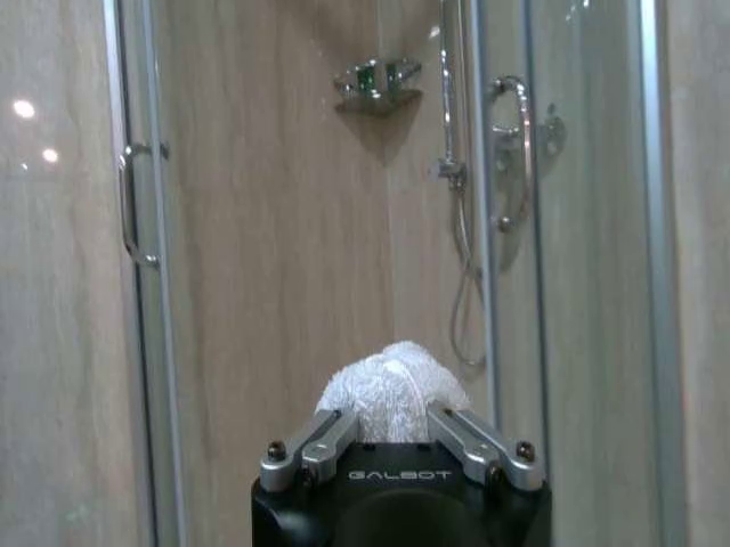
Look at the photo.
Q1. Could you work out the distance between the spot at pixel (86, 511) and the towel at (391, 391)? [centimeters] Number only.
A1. 108.7

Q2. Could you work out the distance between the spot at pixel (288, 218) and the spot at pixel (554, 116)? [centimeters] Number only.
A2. 78.3

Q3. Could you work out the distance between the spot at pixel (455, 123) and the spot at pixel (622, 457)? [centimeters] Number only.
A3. 75.4

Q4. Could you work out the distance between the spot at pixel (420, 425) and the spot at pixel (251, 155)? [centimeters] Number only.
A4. 109.9

